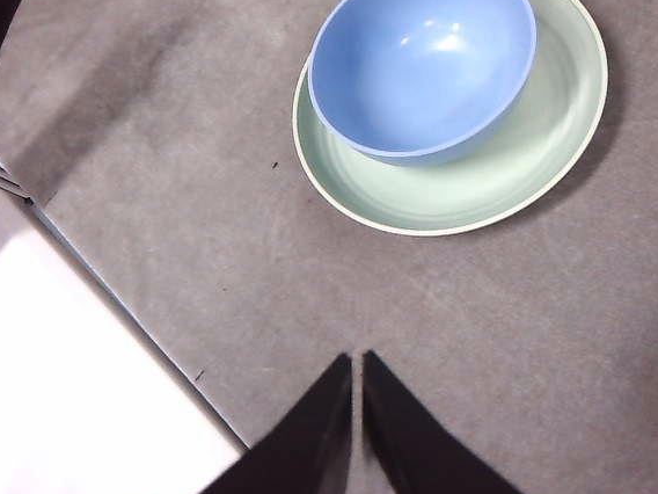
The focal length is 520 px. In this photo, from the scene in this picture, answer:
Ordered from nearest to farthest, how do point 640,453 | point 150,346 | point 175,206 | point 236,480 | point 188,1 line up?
point 236,480 < point 640,453 < point 150,346 < point 175,206 < point 188,1

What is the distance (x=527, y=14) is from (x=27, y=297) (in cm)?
41.6

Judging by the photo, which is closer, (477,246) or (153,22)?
(477,246)

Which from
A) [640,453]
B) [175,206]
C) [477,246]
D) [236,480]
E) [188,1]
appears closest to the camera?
[236,480]

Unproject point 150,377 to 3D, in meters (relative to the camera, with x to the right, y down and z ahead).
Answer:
(-0.123, 0.090, 0.370)

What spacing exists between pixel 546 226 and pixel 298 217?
0.165 metres

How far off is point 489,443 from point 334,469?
22.2 cm

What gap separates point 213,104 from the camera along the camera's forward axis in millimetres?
428

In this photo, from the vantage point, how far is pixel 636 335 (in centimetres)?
27.3

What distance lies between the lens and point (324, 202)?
0.368m

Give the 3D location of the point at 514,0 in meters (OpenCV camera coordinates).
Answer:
(0.106, -0.141, 0.295)

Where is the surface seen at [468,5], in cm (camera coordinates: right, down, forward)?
(8.9, -15.3, 32.8)

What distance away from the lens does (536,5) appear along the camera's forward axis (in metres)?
0.340

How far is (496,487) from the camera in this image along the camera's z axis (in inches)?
2.76

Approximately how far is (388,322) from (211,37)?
0.962 feet

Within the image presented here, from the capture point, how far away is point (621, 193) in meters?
0.297

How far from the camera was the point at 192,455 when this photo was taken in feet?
1.120

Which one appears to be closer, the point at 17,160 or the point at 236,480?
the point at 236,480

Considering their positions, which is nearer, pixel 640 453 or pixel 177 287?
pixel 640 453

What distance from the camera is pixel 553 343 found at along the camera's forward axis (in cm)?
28.6

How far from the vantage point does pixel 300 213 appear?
0.371 metres

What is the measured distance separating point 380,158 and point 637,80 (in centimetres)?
16.8

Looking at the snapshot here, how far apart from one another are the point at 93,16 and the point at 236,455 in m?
0.429
